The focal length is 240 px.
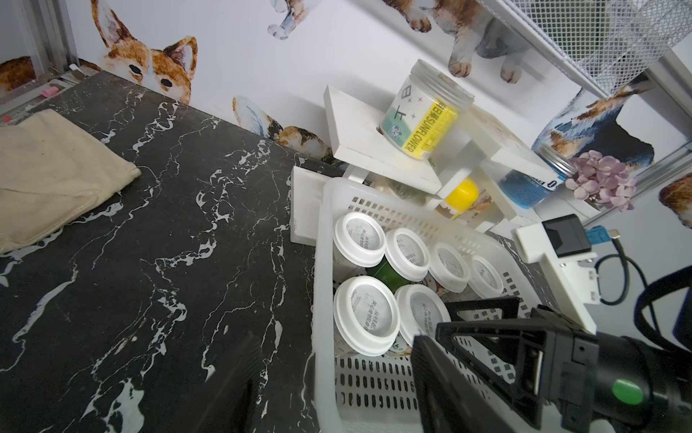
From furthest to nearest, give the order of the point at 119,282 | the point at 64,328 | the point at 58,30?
1. the point at 58,30
2. the point at 119,282
3. the point at 64,328

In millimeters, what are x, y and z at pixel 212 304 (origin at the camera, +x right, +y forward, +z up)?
(-133, 255, -92)

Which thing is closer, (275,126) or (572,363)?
(572,363)

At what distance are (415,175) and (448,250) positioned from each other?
0.14 m

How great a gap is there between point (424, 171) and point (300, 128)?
290 mm

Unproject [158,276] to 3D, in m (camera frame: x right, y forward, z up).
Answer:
(-0.185, 0.249, -0.062)

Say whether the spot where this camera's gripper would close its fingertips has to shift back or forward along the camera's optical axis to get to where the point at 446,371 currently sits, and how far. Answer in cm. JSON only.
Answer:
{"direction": "back", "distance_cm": 2.4}

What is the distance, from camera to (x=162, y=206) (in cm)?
29.7

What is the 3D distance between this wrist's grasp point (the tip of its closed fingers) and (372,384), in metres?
0.23

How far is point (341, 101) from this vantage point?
1.097 ft

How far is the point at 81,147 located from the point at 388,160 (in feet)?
1.18

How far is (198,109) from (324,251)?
15.17 inches

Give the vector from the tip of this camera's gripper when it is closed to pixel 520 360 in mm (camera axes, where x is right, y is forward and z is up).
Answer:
(142, 94, -59)

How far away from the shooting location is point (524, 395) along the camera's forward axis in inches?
7.10

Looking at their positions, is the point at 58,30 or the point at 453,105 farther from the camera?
the point at 58,30

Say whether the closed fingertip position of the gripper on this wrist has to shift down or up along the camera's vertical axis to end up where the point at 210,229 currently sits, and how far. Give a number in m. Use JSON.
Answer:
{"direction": "up", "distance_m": 0.029}

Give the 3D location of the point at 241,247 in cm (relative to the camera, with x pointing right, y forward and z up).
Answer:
(-12.5, 31.1, -4.3)

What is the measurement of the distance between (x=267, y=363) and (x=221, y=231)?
0.517 feet

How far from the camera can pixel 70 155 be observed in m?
0.28

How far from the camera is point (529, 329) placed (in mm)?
188

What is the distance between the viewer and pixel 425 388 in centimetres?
8.1

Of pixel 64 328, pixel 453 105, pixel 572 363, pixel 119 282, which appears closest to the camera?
pixel 572 363

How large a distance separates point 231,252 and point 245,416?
243mm

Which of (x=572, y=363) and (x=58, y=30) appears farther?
(x=58, y=30)

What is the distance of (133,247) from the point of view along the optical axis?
25.5cm

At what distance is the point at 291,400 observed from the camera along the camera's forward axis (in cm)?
23.5

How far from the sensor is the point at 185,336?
0.23 meters
